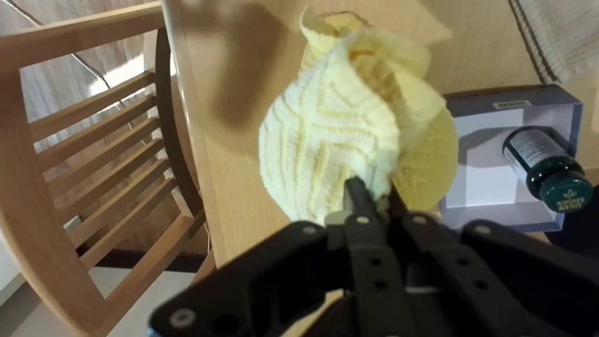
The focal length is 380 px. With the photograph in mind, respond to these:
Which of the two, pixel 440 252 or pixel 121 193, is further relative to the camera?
pixel 121 193

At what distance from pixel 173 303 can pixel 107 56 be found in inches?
55.02

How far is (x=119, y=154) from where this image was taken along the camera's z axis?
65.4cm

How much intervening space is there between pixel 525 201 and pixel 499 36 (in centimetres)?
21.3

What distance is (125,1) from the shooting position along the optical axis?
1.177 meters

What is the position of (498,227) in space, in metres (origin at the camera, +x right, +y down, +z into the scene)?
(0.063, 0.019, 0.121)

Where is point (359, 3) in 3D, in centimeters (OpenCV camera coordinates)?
(6.2, -16.9, 39.2)

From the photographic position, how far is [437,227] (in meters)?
0.126

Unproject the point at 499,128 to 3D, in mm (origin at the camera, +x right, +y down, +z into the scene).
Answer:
(229, -46, 436)

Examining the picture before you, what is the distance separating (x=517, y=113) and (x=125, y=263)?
1.658 meters

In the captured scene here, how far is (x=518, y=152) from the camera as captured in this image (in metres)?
0.405

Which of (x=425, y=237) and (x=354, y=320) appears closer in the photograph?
(x=354, y=320)

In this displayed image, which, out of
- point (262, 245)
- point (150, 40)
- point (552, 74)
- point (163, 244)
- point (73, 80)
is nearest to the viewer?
point (262, 245)

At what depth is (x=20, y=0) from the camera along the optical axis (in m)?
1.225

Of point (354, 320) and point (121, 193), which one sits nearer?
point (354, 320)

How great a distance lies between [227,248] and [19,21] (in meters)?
1.214

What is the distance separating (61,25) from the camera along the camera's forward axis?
480mm

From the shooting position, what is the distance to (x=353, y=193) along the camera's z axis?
15.5 cm

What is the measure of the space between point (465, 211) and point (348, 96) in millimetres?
392

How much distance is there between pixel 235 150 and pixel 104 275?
4.632 feet

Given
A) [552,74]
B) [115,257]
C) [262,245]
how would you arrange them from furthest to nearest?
[115,257] > [552,74] > [262,245]

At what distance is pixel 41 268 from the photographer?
53.1 centimetres

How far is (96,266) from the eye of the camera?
65.99 inches
